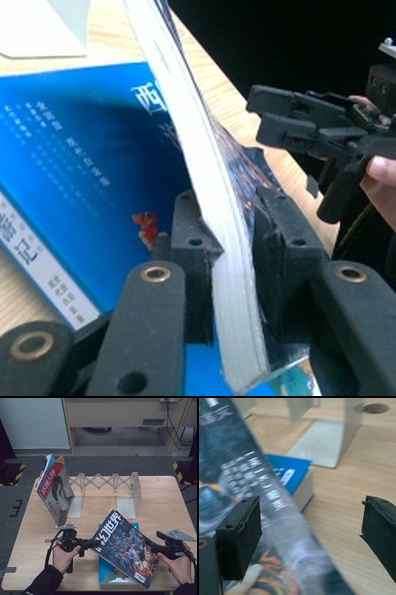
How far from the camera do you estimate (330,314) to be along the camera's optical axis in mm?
63

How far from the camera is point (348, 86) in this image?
1034mm

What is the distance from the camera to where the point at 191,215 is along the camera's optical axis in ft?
0.308

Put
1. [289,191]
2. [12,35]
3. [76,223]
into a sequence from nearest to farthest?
[76,223]
[12,35]
[289,191]

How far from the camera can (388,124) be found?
0.291 metres

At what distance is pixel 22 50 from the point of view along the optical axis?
0.843 feet

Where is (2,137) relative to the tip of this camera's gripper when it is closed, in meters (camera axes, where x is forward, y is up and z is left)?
(0.040, 0.034, 0.093)

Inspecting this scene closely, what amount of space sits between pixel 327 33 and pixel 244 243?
109.5 cm

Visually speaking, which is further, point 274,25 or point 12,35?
point 274,25

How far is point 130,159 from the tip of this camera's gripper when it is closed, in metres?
0.103

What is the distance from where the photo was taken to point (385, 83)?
285 millimetres

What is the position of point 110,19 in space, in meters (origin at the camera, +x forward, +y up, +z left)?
(0.379, 0.191, 0.094)

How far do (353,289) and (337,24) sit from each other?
1104mm

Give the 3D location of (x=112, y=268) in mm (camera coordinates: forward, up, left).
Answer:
(154, -30, 37)

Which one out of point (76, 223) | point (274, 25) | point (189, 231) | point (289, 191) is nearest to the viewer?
point (189, 231)

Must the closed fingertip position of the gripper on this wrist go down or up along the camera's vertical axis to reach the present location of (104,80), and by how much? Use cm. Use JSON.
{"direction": "up", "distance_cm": 8.1}

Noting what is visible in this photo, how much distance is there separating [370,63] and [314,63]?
150mm

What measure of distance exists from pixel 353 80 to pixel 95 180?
1036mm

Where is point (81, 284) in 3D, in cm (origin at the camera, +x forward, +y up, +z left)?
(14.3, -3.5, 4.7)

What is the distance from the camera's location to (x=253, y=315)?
74 mm

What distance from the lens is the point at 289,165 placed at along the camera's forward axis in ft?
1.635

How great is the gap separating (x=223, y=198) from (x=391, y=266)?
0.353 meters

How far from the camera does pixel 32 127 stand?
167 millimetres

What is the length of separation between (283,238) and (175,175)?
146 millimetres

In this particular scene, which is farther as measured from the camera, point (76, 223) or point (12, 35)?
point (12, 35)

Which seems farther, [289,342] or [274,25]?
[274,25]

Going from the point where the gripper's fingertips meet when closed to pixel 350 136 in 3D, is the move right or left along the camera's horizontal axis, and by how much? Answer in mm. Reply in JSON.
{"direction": "right", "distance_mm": 108}
